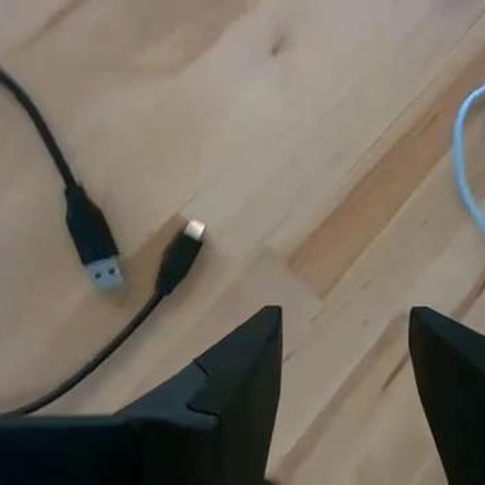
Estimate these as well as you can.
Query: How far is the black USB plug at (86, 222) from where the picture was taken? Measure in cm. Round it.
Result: 18 centimeters
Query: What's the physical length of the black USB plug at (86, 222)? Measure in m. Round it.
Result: 0.05 meters
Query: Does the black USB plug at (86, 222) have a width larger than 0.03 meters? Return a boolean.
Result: False
